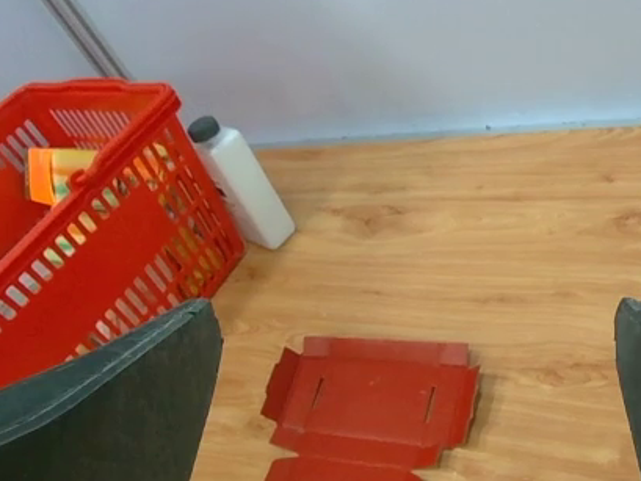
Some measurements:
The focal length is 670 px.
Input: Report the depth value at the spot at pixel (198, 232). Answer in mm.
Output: Estimated at 813 mm.
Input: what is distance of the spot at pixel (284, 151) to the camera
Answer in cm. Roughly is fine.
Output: Close to 103 cm.
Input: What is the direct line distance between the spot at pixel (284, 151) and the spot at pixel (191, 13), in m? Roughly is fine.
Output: About 0.23 m apart.
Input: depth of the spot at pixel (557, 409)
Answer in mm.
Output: It's 553 mm away.
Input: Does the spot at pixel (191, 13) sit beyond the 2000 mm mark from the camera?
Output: No.
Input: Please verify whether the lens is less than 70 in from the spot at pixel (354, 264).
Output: Yes.
